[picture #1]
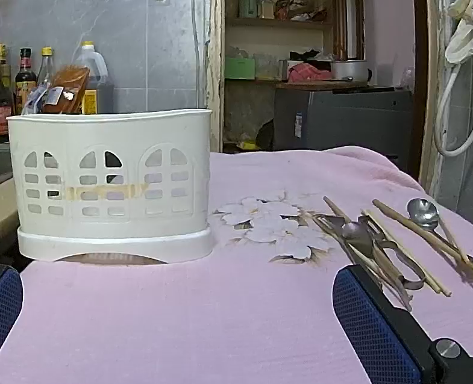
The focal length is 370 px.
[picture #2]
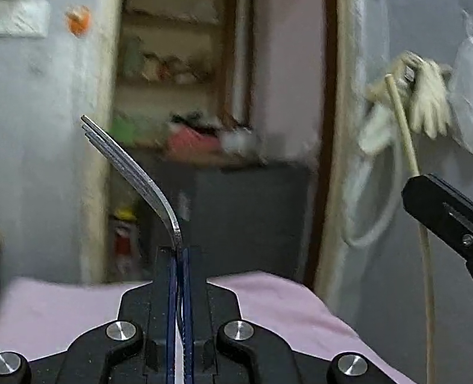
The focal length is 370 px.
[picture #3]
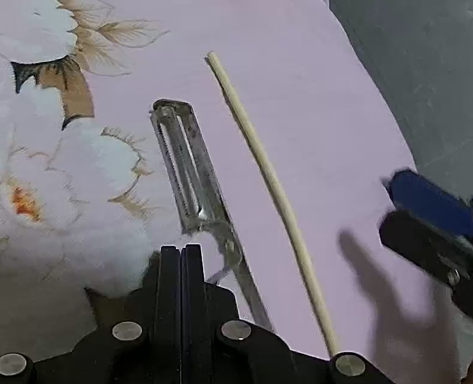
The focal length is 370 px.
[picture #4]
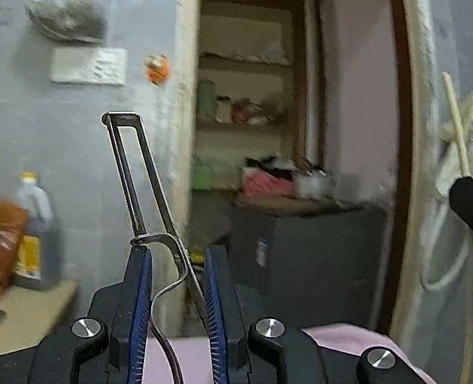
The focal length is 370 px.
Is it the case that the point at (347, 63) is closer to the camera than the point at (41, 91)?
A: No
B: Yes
A
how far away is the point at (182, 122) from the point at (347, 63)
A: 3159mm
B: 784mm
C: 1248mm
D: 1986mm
C
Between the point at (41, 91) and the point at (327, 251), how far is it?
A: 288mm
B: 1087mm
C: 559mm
B
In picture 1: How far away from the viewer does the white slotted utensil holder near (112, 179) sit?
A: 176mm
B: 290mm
B
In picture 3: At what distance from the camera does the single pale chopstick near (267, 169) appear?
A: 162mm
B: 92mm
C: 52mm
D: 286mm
A
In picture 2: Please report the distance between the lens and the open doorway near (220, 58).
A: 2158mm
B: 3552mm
A
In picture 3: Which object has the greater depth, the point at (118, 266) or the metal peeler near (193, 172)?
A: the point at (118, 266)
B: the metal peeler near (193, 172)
B
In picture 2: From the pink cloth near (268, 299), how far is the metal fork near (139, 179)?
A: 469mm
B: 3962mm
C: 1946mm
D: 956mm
A
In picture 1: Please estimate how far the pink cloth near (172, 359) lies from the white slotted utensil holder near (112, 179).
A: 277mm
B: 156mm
B
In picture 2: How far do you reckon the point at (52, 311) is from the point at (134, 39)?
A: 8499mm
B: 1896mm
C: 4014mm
B
